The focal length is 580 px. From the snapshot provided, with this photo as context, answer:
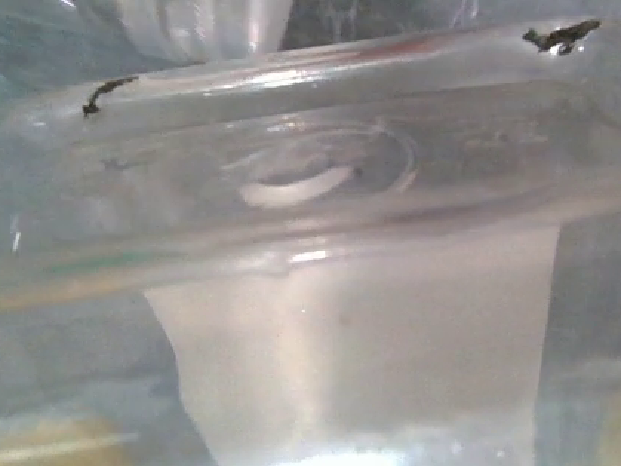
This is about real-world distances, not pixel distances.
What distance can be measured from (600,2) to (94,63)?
0.338ft

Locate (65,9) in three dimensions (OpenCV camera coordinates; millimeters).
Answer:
(-48, -44, 117)

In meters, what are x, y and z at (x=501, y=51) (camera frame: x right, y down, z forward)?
(0.039, -0.037, 0.115)

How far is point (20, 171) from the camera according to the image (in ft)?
0.42

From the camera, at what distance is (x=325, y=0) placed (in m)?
0.11

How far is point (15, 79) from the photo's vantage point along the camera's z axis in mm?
122

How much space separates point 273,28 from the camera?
2.97 inches

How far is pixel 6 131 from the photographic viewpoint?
0.13 m

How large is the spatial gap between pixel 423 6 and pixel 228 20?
0.05 meters

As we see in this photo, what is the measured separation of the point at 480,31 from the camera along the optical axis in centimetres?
11.3

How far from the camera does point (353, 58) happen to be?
0.384ft

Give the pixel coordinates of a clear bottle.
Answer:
(360,161)

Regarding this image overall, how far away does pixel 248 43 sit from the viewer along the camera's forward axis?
0.248ft
